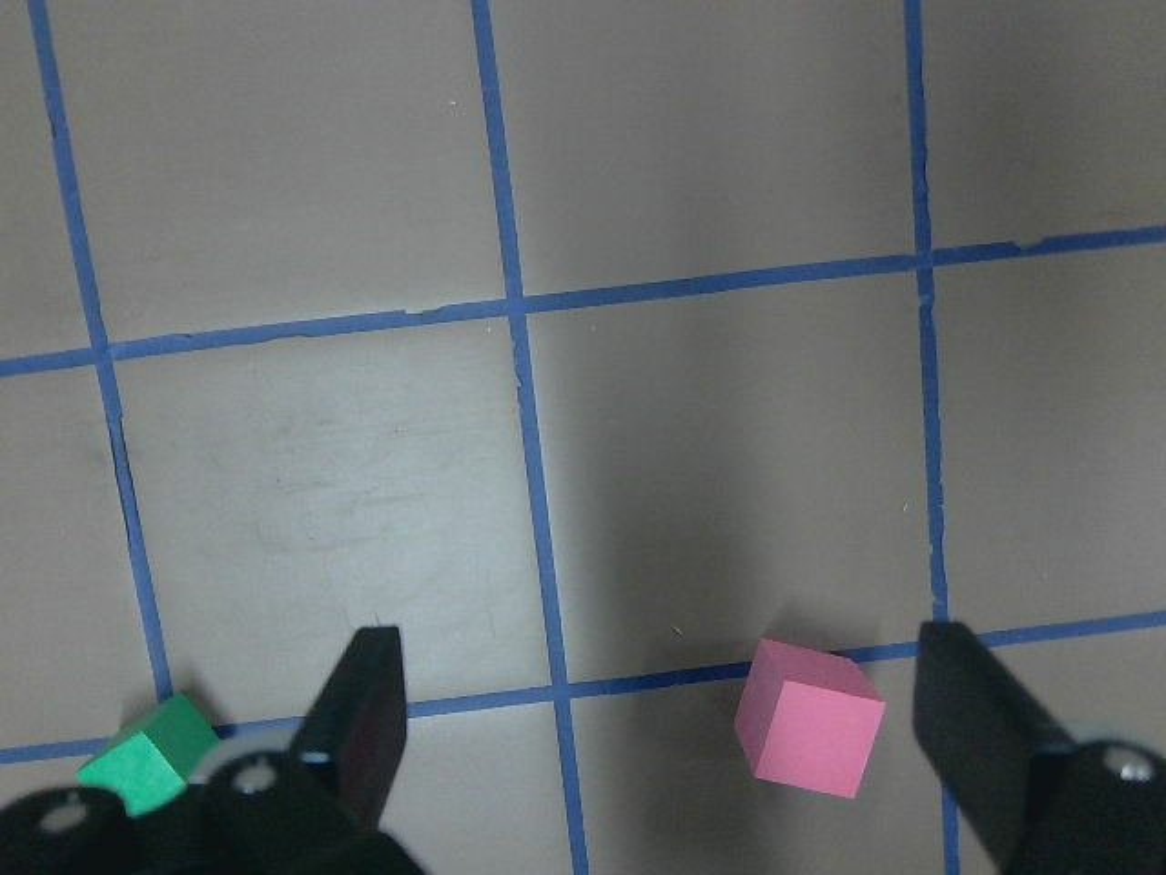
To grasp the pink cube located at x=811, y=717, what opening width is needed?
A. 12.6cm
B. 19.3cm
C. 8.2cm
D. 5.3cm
C.

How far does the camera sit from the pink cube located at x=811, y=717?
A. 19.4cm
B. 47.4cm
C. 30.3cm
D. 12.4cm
B.

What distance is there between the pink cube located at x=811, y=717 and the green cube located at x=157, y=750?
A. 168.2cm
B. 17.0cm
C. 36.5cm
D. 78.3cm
C.

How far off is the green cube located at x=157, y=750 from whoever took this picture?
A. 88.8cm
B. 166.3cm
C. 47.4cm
C.

